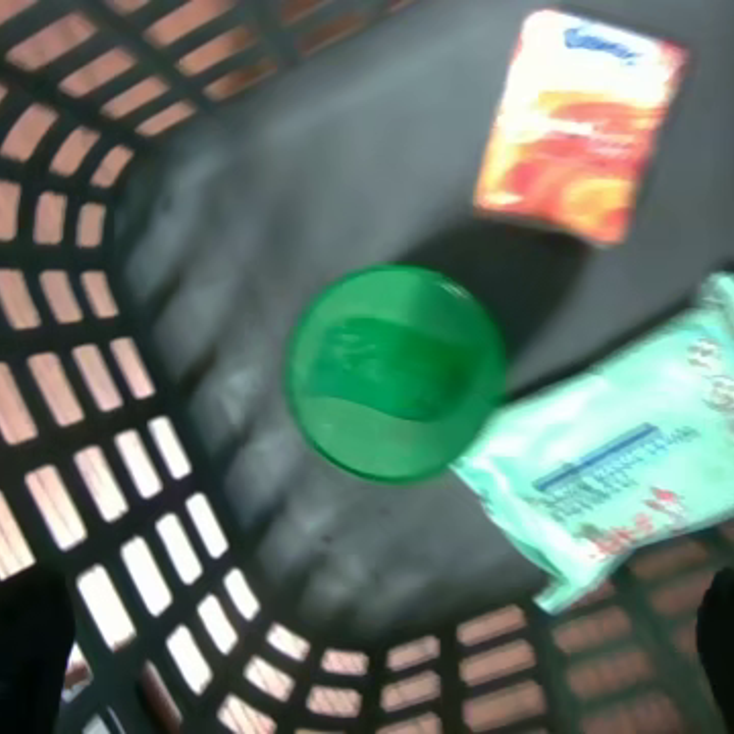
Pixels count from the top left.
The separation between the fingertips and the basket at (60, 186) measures twenty-one centimetres.
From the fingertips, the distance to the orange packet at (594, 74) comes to twenty centimetres.
